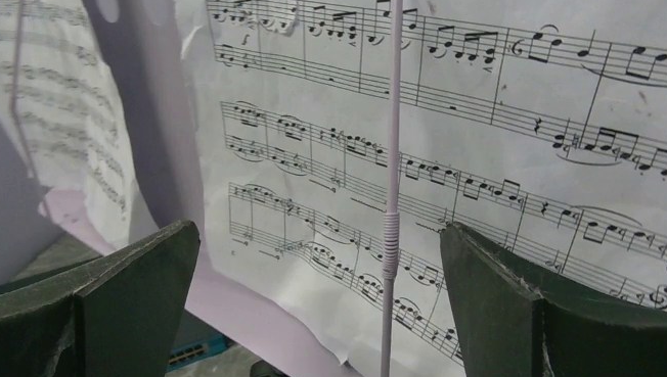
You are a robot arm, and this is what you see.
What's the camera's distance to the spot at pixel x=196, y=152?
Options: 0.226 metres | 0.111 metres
0.226 metres
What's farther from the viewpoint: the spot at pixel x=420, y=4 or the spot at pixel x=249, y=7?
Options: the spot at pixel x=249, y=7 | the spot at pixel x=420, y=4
the spot at pixel x=249, y=7
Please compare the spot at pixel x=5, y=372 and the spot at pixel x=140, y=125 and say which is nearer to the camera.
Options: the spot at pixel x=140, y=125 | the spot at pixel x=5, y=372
the spot at pixel x=5, y=372
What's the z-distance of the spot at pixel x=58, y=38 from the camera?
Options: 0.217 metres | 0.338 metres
0.217 metres
